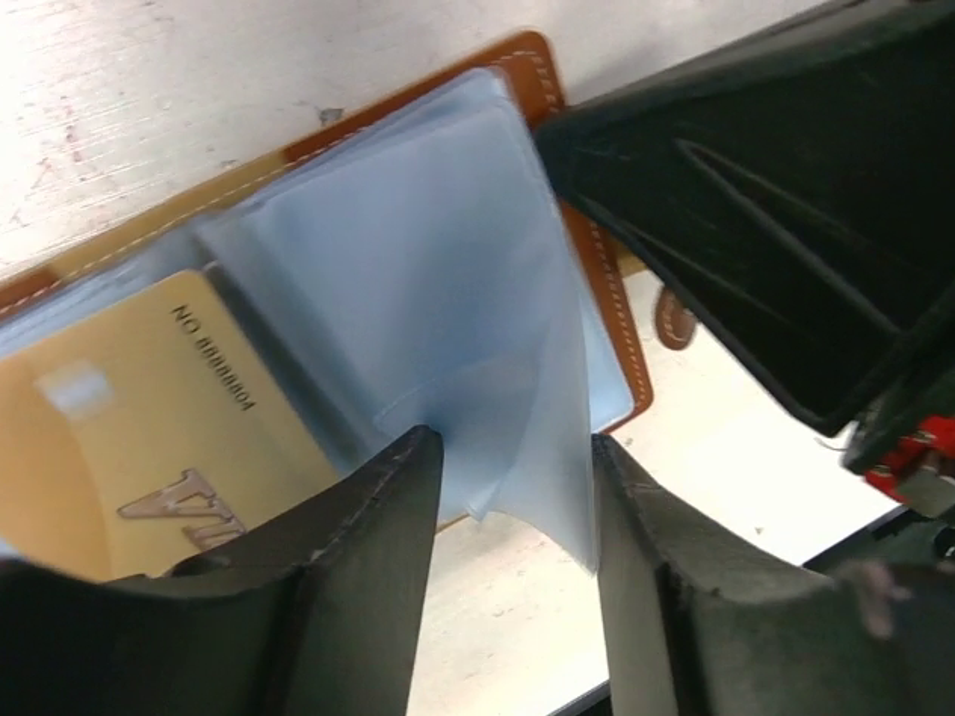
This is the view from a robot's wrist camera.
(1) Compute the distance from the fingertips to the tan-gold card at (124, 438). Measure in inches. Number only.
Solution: 3.0
